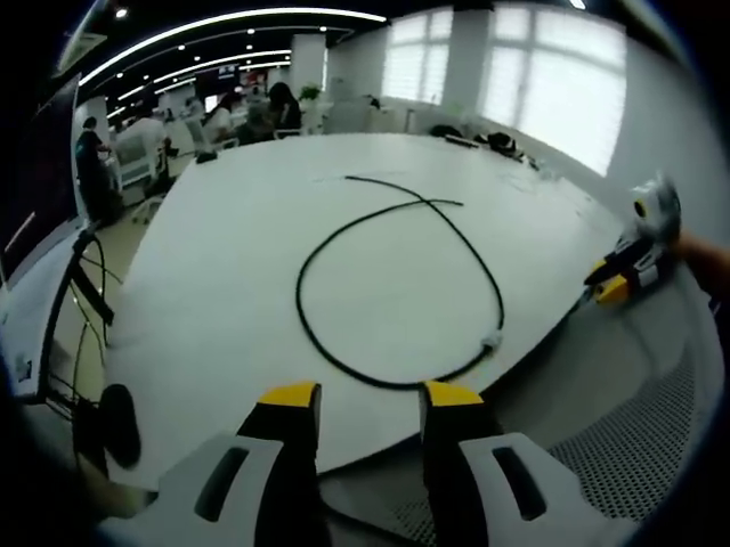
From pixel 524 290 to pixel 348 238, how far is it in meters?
0.308

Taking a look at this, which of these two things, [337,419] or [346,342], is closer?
[337,419]

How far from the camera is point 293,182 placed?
1.802 feet

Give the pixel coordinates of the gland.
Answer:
(491, 340)

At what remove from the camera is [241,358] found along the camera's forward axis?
224 mm

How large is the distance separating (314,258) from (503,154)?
1.476 meters

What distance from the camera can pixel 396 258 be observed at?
36.6cm

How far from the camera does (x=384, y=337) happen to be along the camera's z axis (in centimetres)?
26.4

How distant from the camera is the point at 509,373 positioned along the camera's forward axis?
237 millimetres

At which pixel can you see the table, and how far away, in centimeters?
(228,228), 39.2 centimeters

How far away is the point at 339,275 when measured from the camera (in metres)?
0.330

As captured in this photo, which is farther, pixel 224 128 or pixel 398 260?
pixel 224 128

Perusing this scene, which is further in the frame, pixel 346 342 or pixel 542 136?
pixel 542 136

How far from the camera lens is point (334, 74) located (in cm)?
391.1

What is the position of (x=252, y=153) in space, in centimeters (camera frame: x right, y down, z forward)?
(-44.8, -47.6, 76.7)

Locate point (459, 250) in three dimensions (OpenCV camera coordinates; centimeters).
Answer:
(15.8, -4.6, 40.1)

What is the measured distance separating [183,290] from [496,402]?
1.423ft

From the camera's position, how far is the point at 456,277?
34.7 centimetres

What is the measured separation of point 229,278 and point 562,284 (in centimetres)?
58.3
